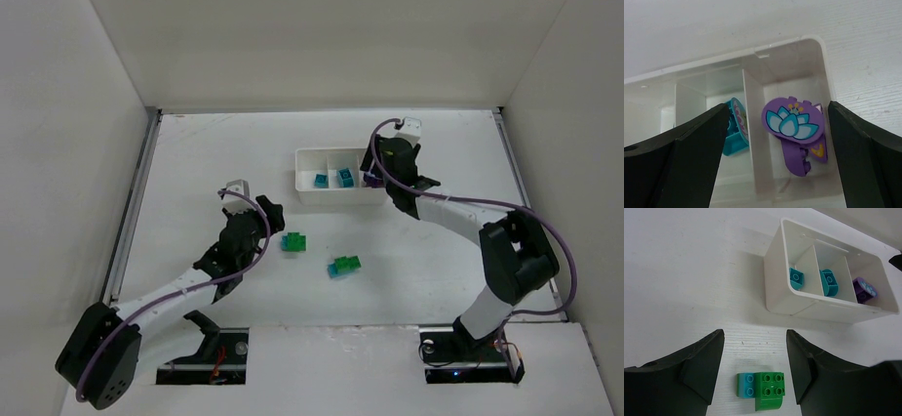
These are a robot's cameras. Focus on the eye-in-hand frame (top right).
<question>Is 6in more than the distance from the fingertips to the purple brick at 793,129? Write 1 for yes and 0 for no.</question>
<answer>1</answer>
